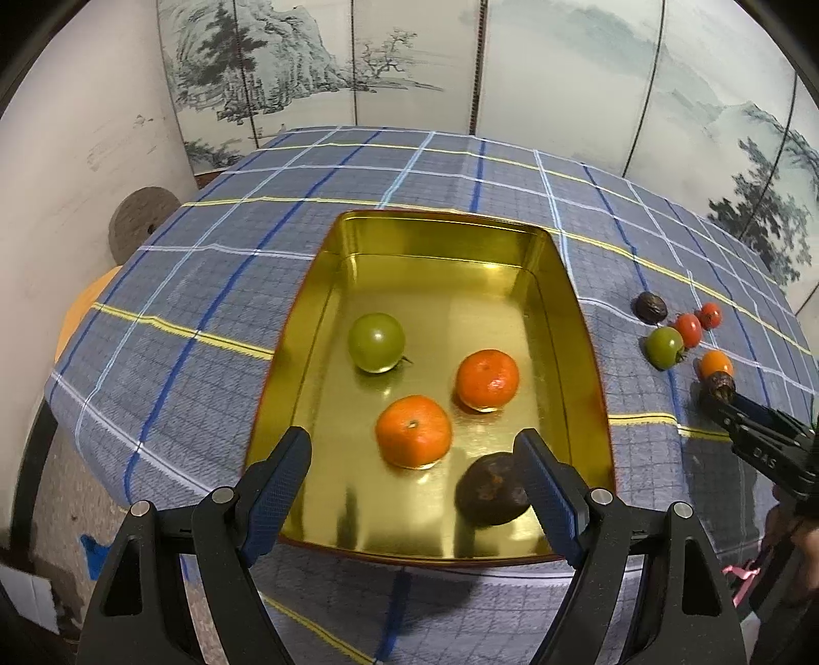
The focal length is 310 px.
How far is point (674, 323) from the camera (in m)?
0.231
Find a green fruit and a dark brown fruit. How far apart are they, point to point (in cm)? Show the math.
Green fruit: at (376, 335), depth ~ 18.5 cm
Dark brown fruit: at (490, 497), depth ~ 13.7 cm
Difference across the image ~ 9.9 cm
Depth difference = 18.5 - 13.7 = 4.8 cm
Straight-line distance = sqrt(difference across the image**2 + depth difference**2) = sqrt(9.9**2 + 4.8**2) = 11.0 cm
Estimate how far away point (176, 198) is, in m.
1.137
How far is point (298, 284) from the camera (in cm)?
25.6
